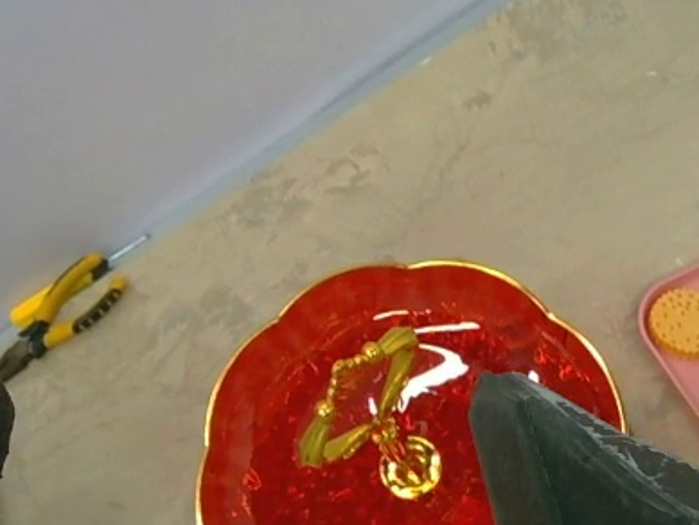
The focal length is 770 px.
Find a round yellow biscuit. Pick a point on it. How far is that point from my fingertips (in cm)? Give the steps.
Where the fingertips would meet: pixel (254, 390), depth ~ 14.8 cm
Round yellow biscuit: pixel (689, 315), depth ~ 50.4 cm
Forward = object depth - fingertip depth = 50.4 - 14.8 = 35.6 cm
Right of the fingertips ~ 26.6 cm
Down from the fingertips ~ 1.2 cm
Total distance = sqrt(forward**2 + right**2 + down**2) = sqrt(35.6**2 + 26.6**2 + 1.2**2) = 44.5 cm
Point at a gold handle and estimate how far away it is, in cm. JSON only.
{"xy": [408, 453], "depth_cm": 29.5}
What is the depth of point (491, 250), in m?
0.580
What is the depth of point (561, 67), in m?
0.640
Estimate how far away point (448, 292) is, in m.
0.307
